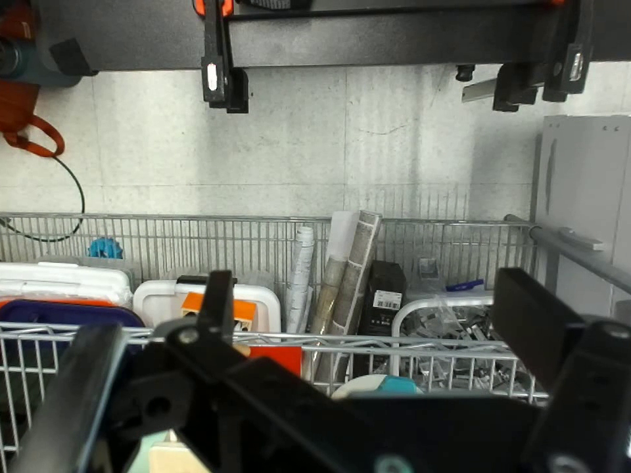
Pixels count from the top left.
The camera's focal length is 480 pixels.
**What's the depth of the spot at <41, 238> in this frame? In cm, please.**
119.8 cm

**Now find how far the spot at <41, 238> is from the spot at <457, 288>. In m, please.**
1.027 m

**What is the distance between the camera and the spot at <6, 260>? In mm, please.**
1213 mm

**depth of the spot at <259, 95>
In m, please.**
1.127 m

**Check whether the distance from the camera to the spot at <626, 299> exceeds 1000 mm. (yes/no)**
no

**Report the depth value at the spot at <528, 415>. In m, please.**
0.093 m

